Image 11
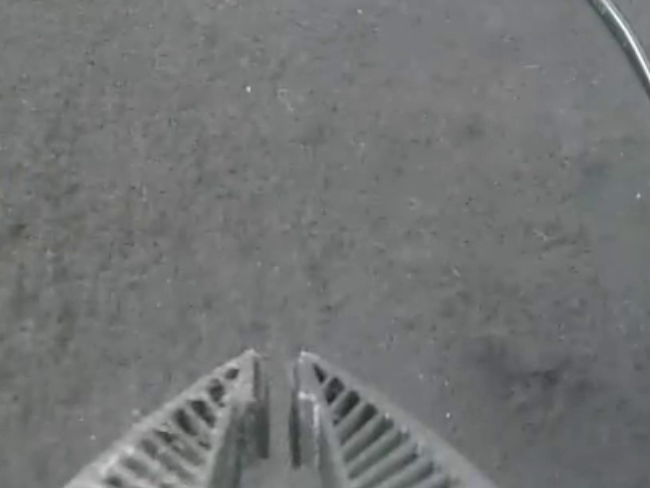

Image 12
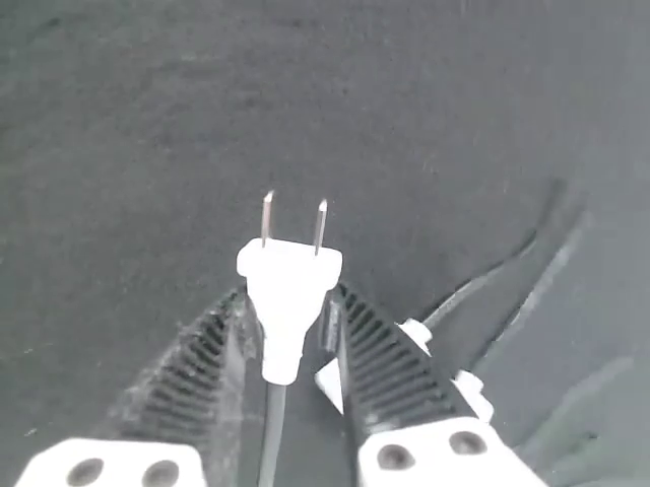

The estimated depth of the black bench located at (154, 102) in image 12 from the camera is 17.9 centimeters.
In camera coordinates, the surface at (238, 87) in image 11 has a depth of 24.1 centimeters.
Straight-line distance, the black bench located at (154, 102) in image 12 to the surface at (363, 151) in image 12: 9.5 centimeters.
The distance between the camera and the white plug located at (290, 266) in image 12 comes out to 11.6 centimeters.
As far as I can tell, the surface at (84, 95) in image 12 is 16.9 centimeters from the camera.
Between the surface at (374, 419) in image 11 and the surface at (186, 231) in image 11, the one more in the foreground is the surface at (374, 419) in image 11.
